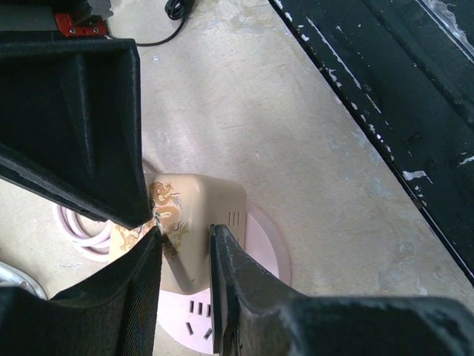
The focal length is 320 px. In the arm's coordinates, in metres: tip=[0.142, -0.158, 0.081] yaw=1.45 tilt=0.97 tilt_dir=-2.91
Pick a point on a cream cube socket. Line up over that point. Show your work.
Cream cube socket: pixel (196, 200)
Where the gripper would land: (192, 232)
Error right in the image ~ 0.004 m
Error up in the image ~ 0.015 m
Image right, in the arm's axes = (cos(yaw), sin(yaw)) = (cos(1.45), sin(1.45)) = (0.121, 0.993)
Image up, in the arm's axes = (-sin(yaw), cos(yaw)) = (-0.993, 0.121)
Move = error right * image right + error up * image up = 0.004 * (0.121, 0.993) + 0.015 * (-0.993, 0.121) = (-0.014, 0.006) m
New position = tip + move = (0.142, -0.158) + (-0.014, 0.006) = (0.128, -0.152) m
Distance to move = sqrt((-0.014)**2 + 0.006**2) = 0.015 m
Lined up to begin with (within 0.02 m)? 0.015 < 0.02, so yes
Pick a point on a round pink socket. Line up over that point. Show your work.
Round pink socket: pixel (184, 314)
Where the gripper would land: (192, 232)
Error right in the image ~ -0.036 m
Error up in the image ~ -0.062 m
Image right, in the arm's axes = (cos(yaw), sin(yaw)) = (cos(1.45), sin(1.45)) = (0.121, 0.993)
Image up, in the arm's axes = (-sin(yaw), cos(yaw)) = (-0.993, 0.121)
Move = error right * image right + error up * image up = -0.036 * (0.121, 0.993) + (-0.062) * (-0.993, 0.121) = (0.057, -0.043) m
New position = tip + move = (0.142, -0.158) + (0.057, -0.043) = (0.199, -0.201) m
Distance to move = sqrt(0.057**2 + (-0.043)**2) = 0.071 m
Lined up to begin with (within 0.02 m)? 0.071 >= 0.02, so no
